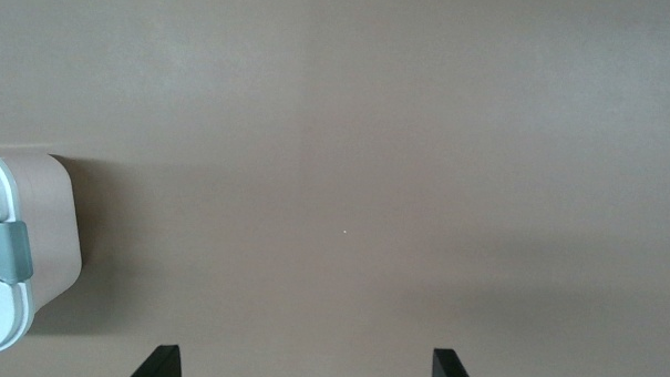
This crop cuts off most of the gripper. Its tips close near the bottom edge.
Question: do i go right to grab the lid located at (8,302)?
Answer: Nope.

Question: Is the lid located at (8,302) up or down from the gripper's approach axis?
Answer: Down.

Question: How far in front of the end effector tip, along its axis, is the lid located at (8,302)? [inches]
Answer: 11.0 inches.

